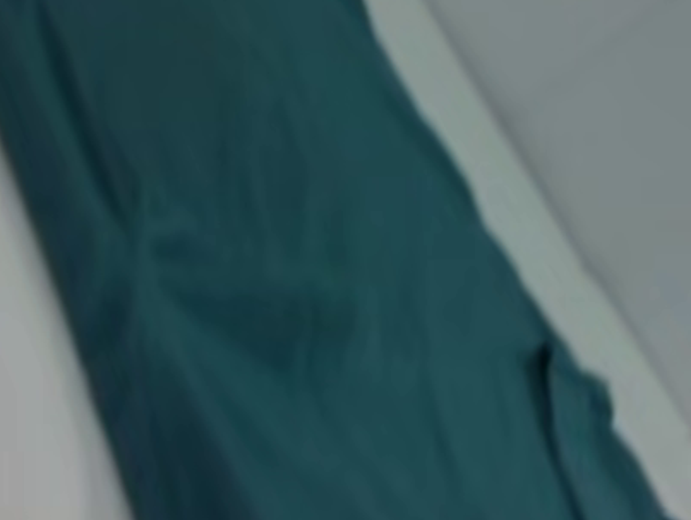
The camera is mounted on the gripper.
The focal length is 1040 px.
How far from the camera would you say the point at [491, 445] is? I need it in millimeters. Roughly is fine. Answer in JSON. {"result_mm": 496}
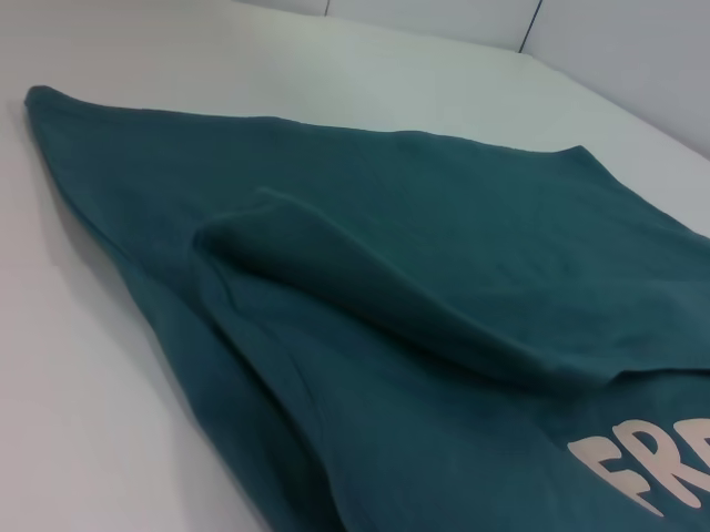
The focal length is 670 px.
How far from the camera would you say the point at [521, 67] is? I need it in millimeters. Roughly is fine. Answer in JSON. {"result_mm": 1035}
